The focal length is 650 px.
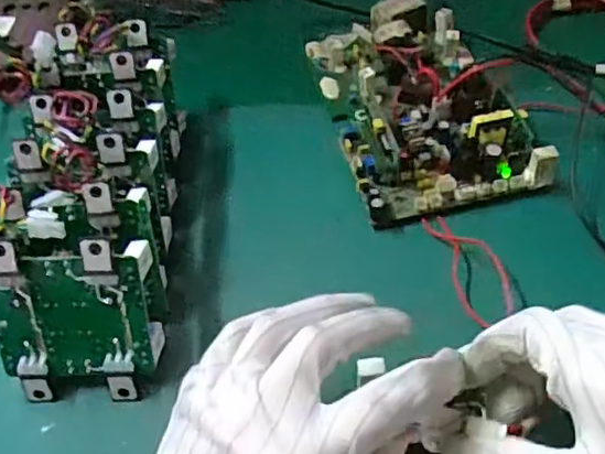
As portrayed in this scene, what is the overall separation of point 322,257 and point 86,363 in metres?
0.155

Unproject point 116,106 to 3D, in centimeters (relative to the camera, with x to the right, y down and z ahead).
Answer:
(-11.3, -7.3, 39.4)

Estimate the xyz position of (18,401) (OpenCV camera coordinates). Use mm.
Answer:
(-157, 96, 357)

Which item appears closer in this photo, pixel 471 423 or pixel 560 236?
pixel 471 423

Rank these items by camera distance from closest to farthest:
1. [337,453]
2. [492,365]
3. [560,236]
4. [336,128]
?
[337,453] < [492,365] < [560,236] < [336,128]

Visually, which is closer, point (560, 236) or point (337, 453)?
point (337, 453)

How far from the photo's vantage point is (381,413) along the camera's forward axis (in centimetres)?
25.3

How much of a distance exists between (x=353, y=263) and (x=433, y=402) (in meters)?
0.154

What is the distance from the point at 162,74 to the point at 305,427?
27.6 cm

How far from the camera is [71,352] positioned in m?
0.355

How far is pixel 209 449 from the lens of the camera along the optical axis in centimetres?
25.9

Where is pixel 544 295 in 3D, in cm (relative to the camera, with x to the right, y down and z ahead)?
(14.1, 4.0, 38.1)

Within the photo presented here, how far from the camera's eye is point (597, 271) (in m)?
0.382

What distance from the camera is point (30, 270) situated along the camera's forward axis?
1.094ft

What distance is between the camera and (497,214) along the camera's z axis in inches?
16.41

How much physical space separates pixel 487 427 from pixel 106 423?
8.07 inches

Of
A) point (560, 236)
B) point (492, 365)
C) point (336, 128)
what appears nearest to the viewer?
point (492, 365)

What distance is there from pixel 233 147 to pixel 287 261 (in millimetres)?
110

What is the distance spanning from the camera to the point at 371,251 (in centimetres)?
41.5

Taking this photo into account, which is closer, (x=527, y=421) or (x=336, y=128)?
(x=527, y=421)

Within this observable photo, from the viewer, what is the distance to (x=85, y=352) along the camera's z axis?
355mm

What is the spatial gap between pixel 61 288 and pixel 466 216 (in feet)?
0.813

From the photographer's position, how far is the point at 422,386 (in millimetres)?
265
